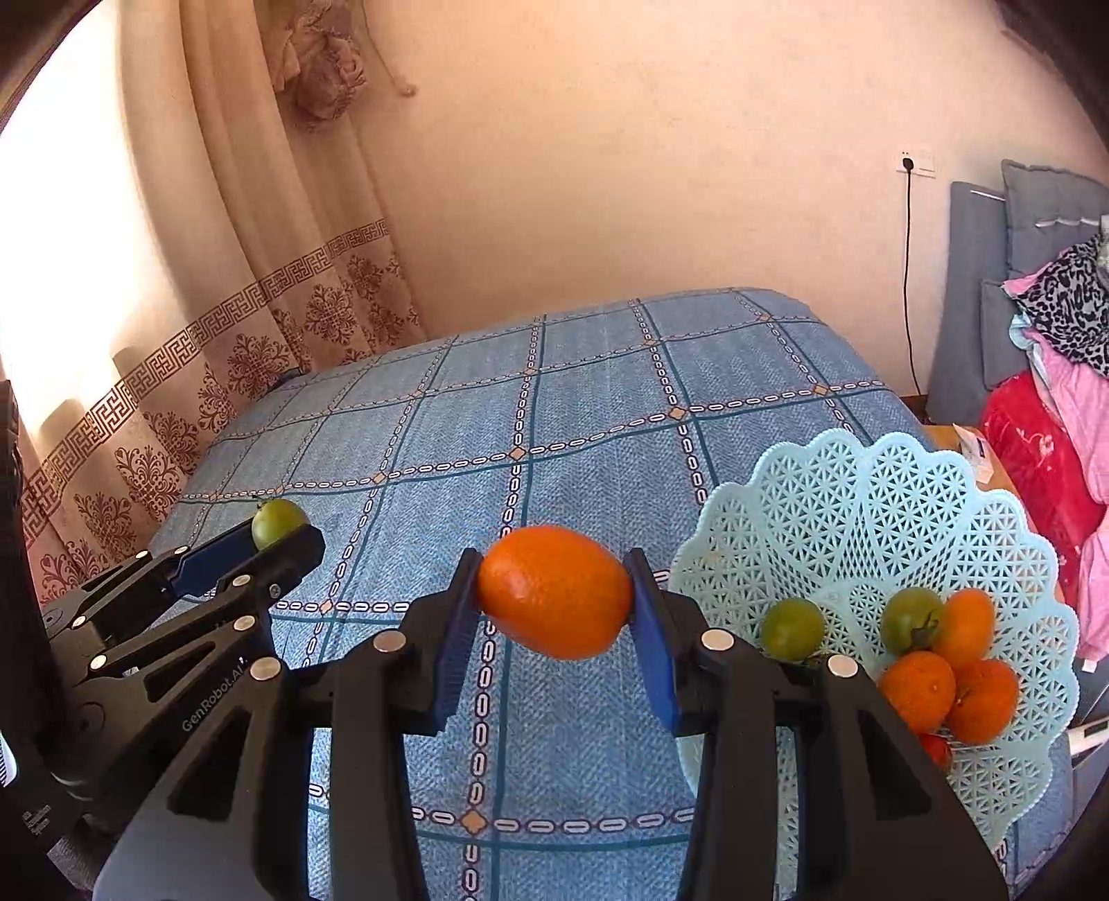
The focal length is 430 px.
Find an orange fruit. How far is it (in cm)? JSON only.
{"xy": [552, 589], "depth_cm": 9.8}
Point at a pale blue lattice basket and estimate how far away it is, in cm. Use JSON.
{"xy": [837, 524], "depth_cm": 18.7}
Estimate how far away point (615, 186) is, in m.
0.907
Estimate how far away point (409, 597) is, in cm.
25.0
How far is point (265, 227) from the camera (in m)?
0.595
